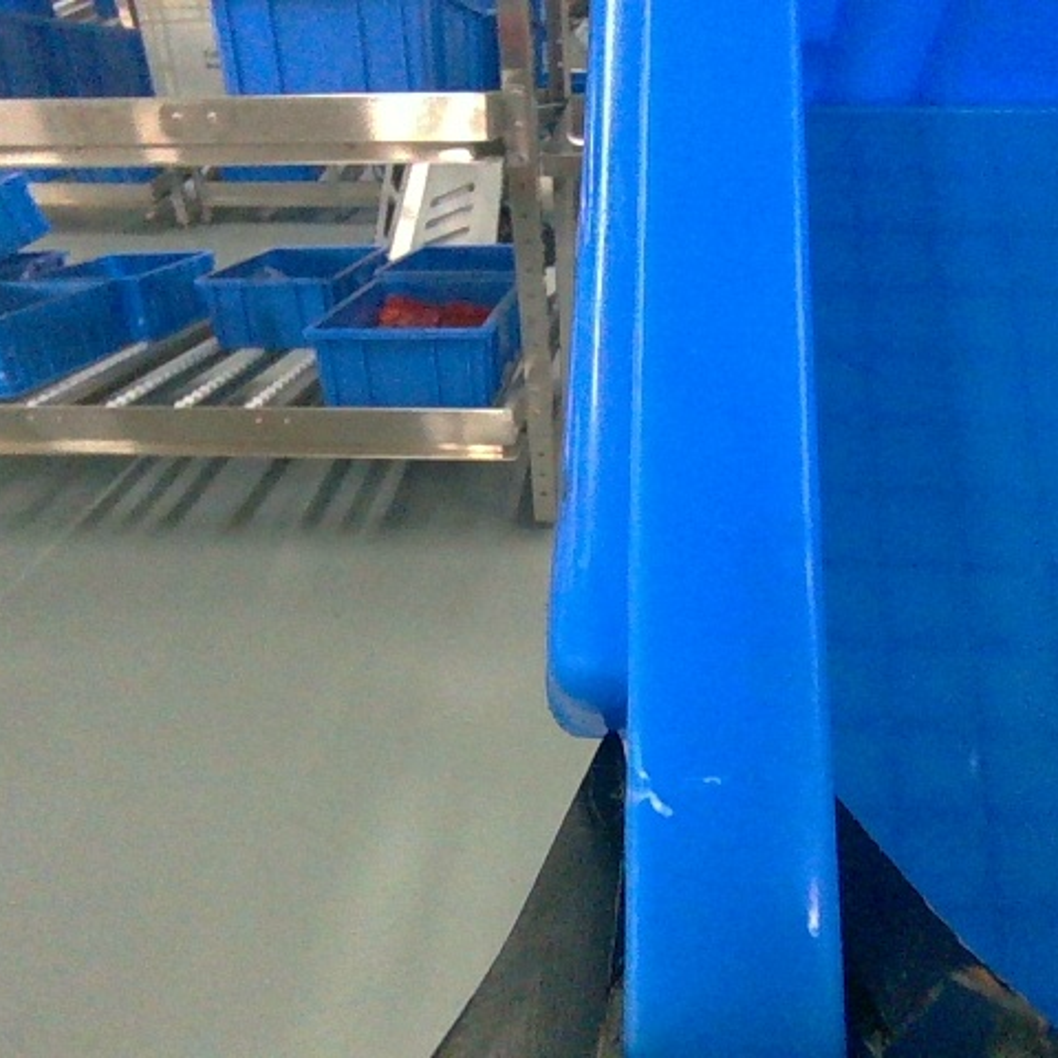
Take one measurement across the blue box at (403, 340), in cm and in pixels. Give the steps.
True span: about 40.2 cm
Opposite edges: (309, 340), (519, 340)
Apparent span = 519 - 309 = 210 px
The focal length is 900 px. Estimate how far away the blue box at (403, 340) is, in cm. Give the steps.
Distance from the camera = focal length * true span / apparent span = 900 * 40.2 / 210 = 172.3 cm
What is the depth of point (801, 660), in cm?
6.6
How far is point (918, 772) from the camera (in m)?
0.218
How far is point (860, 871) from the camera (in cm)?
7.6
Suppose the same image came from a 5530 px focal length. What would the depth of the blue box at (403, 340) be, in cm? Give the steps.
Distance from the camera = focal length * true span / apparent span = 5530 * 40.2 / 210 = 1058.6 cm
